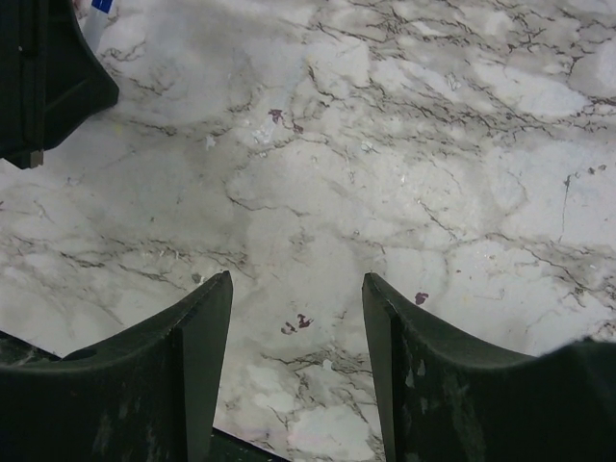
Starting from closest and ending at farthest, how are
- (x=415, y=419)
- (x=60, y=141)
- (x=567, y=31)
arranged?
1. (x=415, y=419)
2. (x=60, y=141)
3. (x=567, y=31)

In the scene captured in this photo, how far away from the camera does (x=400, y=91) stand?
0.242 metres

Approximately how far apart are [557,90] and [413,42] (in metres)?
0.098

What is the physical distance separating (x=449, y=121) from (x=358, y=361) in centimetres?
16.8

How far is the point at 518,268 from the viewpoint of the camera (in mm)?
247

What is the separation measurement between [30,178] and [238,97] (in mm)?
149

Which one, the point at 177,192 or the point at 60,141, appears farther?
the point at 177,192

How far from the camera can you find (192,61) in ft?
0.795

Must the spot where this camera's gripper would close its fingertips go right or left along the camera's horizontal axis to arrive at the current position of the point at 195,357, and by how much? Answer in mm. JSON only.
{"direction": "left", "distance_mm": 26}

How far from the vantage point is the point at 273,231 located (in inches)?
9.76

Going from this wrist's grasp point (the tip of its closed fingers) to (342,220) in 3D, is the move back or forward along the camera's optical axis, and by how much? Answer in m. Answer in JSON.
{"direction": "forward", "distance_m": 0.098}

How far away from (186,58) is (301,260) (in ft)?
0.495

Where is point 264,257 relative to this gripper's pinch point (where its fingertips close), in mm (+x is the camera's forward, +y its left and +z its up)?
(100, 25, 4)

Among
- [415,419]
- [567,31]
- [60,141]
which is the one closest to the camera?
[415,419]

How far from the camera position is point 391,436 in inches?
3.85

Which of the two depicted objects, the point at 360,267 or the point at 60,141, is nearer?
the point at 60,141

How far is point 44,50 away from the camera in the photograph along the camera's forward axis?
0.152 meters

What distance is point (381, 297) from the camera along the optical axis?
0.113m

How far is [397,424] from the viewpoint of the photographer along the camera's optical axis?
0.089 metres

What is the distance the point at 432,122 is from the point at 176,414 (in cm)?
22.1

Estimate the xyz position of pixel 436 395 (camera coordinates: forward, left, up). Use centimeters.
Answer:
(6.0, -2.0, -2.6)

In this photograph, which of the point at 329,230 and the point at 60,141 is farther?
the point at 329,230

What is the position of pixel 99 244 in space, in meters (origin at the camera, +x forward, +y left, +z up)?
(0.250, 0.141, -0.007)

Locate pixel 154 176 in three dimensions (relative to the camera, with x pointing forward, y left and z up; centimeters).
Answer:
(24.7, 10.3, 3.8)

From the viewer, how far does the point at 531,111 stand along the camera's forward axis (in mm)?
241

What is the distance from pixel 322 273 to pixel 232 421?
119 millimetres

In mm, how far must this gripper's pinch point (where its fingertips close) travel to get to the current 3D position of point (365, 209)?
111
